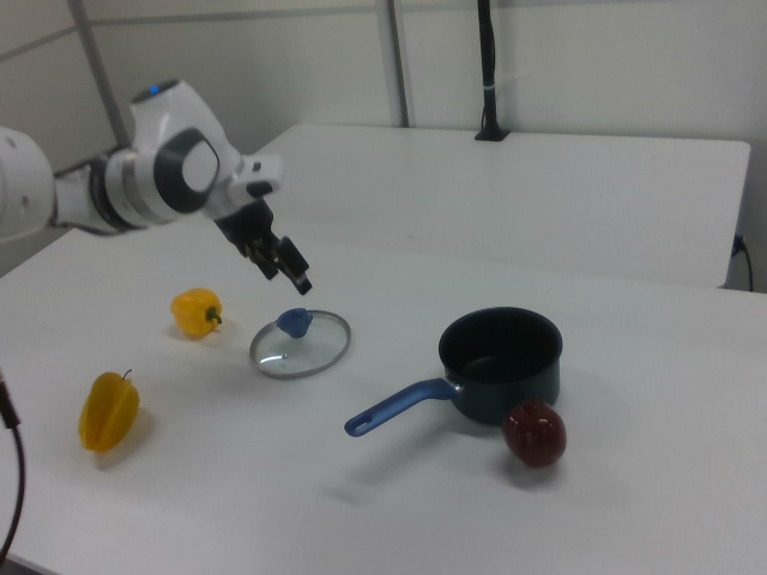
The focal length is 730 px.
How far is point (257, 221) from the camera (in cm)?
99.8
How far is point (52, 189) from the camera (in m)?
0.682
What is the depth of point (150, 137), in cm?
85.4
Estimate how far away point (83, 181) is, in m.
0.872
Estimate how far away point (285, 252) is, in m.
1.004
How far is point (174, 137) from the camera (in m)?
0.863
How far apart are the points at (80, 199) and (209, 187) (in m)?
0.150
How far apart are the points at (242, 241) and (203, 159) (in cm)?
16.1
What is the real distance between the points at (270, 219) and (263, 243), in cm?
3.5
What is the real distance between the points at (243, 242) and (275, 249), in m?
0.048
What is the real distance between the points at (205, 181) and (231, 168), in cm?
8.1
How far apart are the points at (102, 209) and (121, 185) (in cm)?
4.6
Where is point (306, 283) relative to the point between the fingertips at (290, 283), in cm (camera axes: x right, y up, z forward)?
2.9, 0.0, -5.1
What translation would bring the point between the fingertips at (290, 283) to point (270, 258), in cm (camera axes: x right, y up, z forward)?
-2.0, 3.5, -7.2
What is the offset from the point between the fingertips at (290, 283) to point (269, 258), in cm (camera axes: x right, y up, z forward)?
-2.1, 3.5, -7.2
